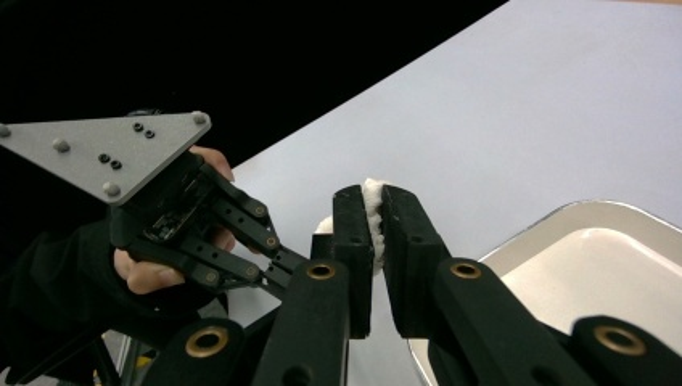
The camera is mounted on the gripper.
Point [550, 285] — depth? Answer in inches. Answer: ~7.8 inches.
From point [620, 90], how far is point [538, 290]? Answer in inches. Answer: ~7.7 inches.
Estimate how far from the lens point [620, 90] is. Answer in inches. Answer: ~11.0 inches.
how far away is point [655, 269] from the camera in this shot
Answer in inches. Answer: ~7.1 inches.
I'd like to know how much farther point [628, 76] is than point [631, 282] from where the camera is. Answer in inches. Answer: ~4.2 inches.
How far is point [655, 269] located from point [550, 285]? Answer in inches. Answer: ~1.9 inches.
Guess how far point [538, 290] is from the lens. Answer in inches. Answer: ~7.8 inches.
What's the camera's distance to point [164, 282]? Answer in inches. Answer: ~8.3 inches.
